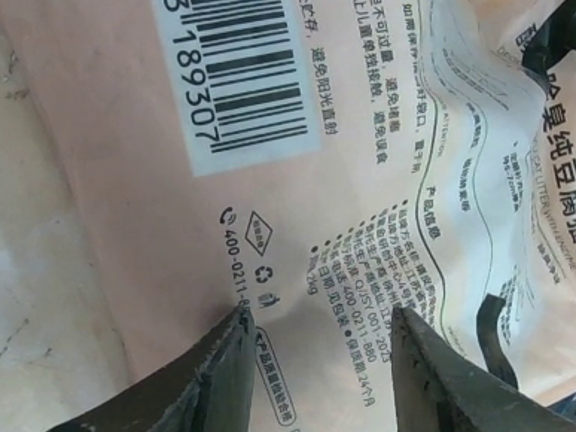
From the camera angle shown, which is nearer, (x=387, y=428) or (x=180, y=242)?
(x=180, y=242)

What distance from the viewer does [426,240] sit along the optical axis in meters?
0.172

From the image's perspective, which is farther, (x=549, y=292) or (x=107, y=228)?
(x=549, y=292)

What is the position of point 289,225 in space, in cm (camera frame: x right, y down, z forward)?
(0.1, 0.3, 14.7)

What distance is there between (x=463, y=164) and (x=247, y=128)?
0.232 ft

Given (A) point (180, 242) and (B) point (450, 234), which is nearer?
(A) point (180, 242)

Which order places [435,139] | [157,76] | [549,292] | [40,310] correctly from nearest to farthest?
1. [157,76]
2. [435,139]
3. [40,310]
4. [549,292]

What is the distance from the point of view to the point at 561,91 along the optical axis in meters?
0.240

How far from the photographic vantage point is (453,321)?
0.183 meters

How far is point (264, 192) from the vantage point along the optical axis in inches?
5.60

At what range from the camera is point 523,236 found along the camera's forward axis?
0.675 feet

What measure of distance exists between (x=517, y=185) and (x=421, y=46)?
0.066 m

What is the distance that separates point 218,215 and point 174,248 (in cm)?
1.4

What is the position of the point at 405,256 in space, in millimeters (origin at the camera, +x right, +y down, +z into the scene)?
(35, 12, 169)

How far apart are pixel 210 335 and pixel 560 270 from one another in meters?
0.177

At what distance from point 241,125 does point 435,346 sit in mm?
66

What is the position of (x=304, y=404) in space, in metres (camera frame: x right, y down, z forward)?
(0.005, 0.053, 0.162)

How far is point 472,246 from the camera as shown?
0.596 ft

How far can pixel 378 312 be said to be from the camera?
0.547 ft

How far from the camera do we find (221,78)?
0.135 m

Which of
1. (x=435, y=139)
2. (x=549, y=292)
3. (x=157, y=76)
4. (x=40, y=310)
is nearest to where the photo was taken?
(x=157, y=76)

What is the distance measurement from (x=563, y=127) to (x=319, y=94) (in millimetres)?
147

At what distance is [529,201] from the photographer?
203mm
